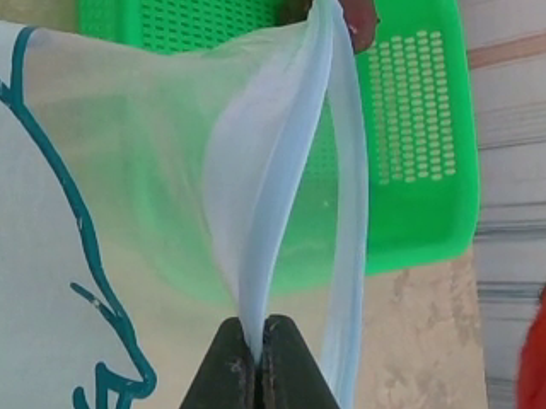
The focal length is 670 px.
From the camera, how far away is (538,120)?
0.814m

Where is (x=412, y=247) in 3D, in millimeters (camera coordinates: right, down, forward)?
(102, 31, 503)

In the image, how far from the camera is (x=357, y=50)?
0.536m

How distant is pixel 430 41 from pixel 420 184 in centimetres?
13.0

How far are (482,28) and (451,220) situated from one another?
15.46 inches

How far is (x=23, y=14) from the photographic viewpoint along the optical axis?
0.371 metres

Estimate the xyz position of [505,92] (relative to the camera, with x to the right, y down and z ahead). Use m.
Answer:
(0.294, -0.141, 0.838)

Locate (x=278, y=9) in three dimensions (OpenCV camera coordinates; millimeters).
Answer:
(5, -164, 546)

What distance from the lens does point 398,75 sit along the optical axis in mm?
612

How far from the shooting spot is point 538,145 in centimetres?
81.5

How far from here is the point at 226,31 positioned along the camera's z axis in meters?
0.498

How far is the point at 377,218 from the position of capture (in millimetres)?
605

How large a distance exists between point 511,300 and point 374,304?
294 millimetres

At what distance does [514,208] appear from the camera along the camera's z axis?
0.836 m

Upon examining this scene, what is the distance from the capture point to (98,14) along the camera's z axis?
34.8 cm
